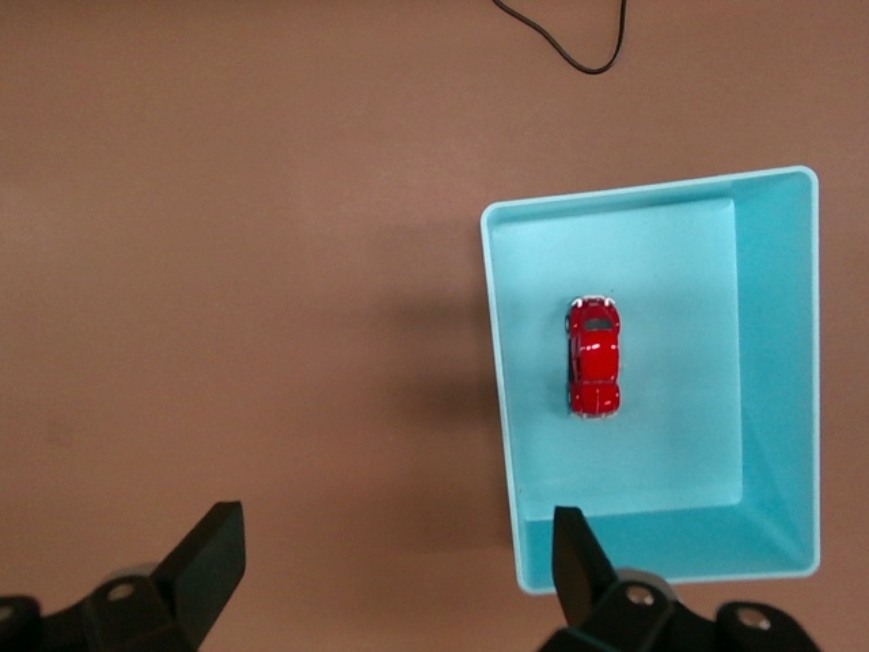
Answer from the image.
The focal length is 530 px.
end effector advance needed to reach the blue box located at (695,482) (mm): 330
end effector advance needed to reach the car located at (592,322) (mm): 297
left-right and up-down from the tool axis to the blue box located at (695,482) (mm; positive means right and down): +266, +131
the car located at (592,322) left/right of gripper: right
